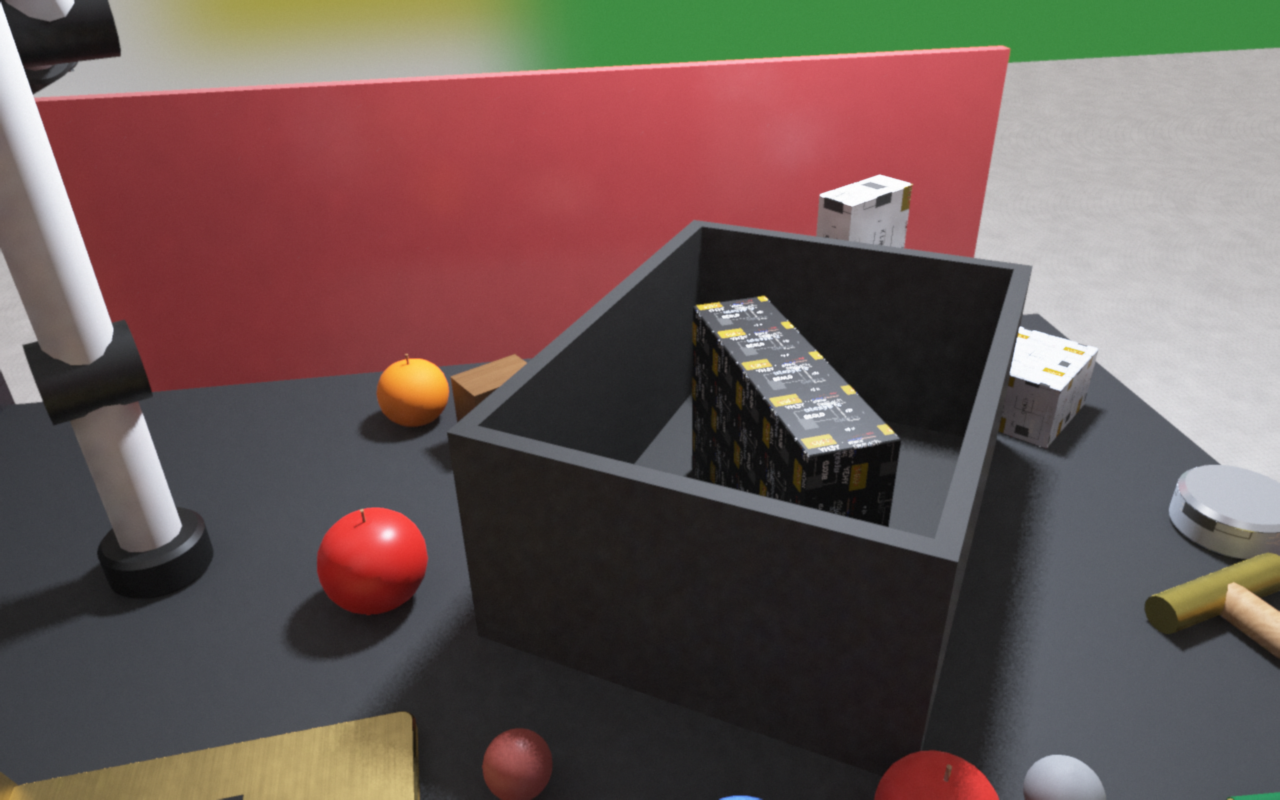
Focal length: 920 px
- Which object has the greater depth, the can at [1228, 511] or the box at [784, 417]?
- It's the can.
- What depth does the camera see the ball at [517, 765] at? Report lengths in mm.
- I'd estimate 514 mm.
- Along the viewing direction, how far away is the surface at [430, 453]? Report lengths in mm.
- Somewhere near 847 mm.
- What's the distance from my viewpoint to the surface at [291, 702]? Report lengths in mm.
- 601 mm.
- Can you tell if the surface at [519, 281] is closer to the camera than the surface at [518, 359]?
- Nope.
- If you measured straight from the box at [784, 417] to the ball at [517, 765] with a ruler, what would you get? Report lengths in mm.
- approx 260 mm
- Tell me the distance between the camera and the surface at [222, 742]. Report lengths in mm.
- The camera is 575 mm from the surface at [222, 742].
